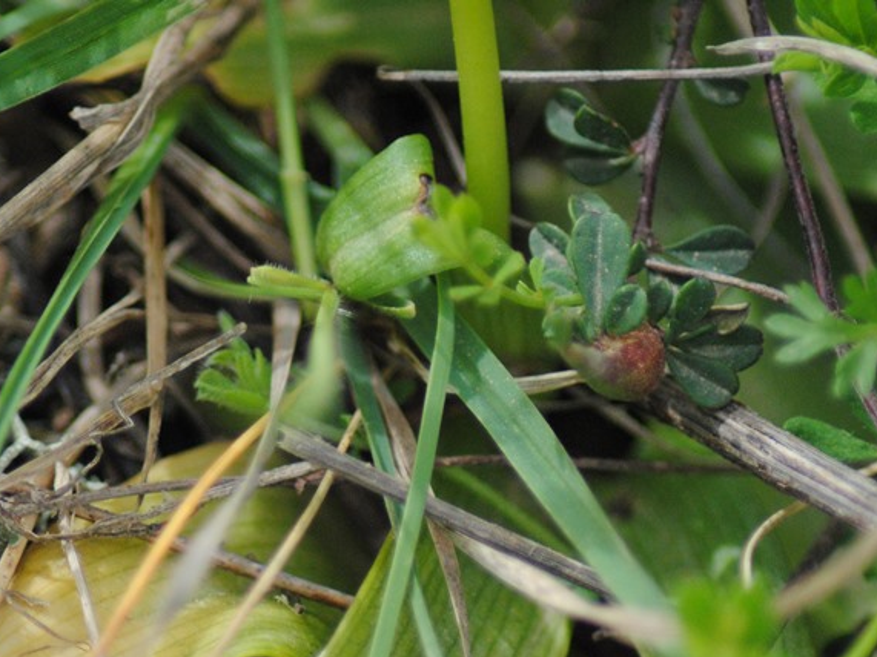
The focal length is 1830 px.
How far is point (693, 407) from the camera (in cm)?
18.3
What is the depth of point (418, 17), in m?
0.211
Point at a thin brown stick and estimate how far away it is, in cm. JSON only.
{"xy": [871, 508], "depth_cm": 16.7}
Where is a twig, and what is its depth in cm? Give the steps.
Location: (581, 75)
Edge pixels: (375, 75), (771, 69)
Apparent size = √((771 − 375)² + (75 − 69)²) = 396 px
True size ≈ 4.1 cm
Distance = focal length × true size / apparent size = 1830 × 4.1 / 396 = 18.9 cm
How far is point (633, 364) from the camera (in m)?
0.176
